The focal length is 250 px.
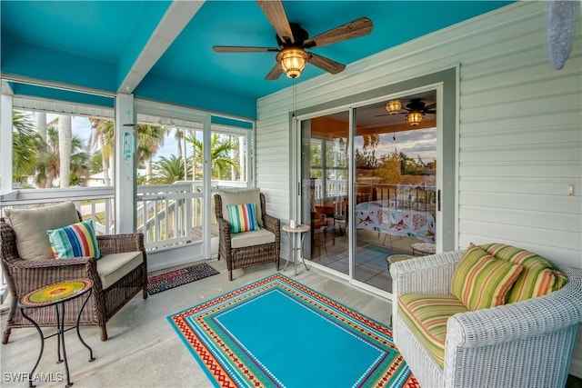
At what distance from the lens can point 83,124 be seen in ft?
12.0

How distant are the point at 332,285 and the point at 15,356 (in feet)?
9.45

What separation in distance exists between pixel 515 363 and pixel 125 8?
352cm

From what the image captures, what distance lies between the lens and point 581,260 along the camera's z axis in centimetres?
174

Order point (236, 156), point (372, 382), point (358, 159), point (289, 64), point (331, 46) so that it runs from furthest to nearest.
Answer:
point (236, 156)
point (358, 159)
point (331, 46)
point (289, 64)
point (372, 382)

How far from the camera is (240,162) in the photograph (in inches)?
231

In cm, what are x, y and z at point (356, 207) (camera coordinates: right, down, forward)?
(84, 18, 322)

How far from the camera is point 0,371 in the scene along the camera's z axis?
176cm

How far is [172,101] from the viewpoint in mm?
3520

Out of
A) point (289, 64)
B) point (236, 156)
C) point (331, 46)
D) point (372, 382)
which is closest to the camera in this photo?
point (372, 382)

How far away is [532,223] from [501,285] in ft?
2.57

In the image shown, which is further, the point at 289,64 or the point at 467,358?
the point at 289,64

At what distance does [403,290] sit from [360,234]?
1.42 metres

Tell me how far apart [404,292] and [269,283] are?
5.81ft

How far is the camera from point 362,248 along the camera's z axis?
10.8 feet

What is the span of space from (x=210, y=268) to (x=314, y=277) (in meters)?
1.51

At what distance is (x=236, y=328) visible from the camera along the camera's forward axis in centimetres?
223

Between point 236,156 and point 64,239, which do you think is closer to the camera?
point 64,239

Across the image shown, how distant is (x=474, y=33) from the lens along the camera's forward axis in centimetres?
215

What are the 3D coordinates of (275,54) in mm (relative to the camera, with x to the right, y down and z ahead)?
(-177, -1548, 2787)

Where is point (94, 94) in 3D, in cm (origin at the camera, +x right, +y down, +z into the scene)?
(-238, -121, 303)

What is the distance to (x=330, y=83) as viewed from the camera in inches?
130

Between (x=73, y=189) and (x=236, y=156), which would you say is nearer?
(x=73, y=189)
